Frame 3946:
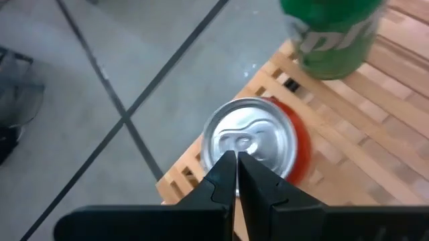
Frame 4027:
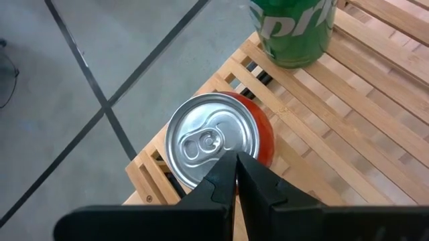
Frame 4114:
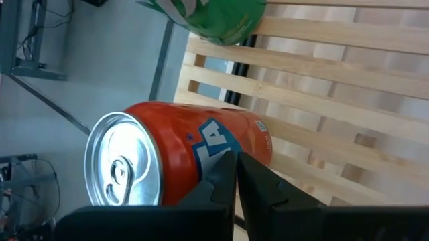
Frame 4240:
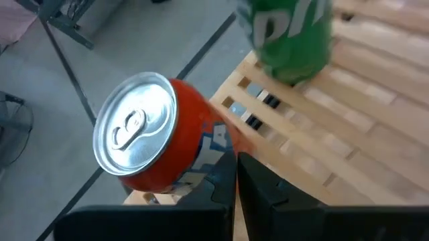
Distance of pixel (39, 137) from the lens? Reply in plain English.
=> Around 229 centimetres.
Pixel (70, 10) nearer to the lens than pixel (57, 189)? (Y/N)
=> N.
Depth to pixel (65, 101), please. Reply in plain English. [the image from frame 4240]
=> Depth: 229 centimetres.
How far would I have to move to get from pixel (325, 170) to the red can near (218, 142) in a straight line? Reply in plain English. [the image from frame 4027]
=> About 14 centimetres, straight-line.
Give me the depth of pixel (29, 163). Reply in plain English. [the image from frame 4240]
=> 221 centimetres from the camera.
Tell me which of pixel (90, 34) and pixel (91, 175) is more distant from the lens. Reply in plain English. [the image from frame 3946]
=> It's pixel (90, 34).
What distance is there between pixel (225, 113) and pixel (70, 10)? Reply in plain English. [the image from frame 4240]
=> It comes to 288 centimetres.
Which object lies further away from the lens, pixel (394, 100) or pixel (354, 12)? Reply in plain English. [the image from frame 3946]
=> pixel (394, 100)
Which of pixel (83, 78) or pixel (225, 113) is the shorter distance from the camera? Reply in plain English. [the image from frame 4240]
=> Pixel (225, 113) is closest.
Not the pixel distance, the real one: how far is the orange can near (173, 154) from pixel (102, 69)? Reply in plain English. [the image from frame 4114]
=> About 222 centimetres apart.
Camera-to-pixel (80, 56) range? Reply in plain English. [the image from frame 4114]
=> Pixel (80, 56) sits about 219 centimetres away.
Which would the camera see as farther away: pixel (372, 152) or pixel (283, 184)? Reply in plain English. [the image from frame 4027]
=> That's pixel (372, 152).
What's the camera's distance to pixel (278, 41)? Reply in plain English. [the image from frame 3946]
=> Its depth is about 130 centimetres.
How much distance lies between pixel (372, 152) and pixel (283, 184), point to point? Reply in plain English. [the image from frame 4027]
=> The distance is about 17 centimetres.
